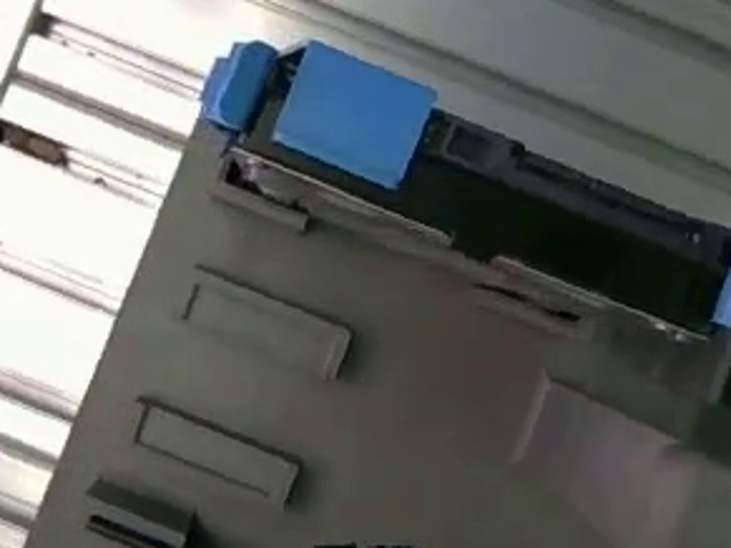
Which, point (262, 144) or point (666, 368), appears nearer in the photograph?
point (262, 144)

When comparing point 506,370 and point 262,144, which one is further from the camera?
point 506,370

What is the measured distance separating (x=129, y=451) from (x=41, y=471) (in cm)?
3.5

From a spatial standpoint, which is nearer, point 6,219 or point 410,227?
point 410,227

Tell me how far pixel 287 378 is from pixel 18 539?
10.8 centimetres

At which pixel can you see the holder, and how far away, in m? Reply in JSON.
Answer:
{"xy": [355, 400], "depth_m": 0.339}

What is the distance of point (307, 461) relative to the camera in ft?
1.11

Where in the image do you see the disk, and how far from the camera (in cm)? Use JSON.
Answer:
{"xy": [506, 212], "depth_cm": 19.3}

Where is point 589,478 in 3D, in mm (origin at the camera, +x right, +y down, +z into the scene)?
(59, 54, 272)

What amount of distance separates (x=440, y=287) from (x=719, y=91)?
121 mm

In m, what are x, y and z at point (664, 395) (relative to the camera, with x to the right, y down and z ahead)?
(0.100, 0.041, 0.347)

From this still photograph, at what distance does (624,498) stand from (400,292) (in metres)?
0.12

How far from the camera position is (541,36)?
13.78 inches

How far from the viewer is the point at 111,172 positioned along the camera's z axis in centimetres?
34.5

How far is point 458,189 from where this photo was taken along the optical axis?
0.630ft

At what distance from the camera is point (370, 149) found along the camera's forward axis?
18.6cm

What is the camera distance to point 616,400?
1.134 ft

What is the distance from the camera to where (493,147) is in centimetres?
19.3

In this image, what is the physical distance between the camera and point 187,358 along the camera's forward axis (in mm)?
334
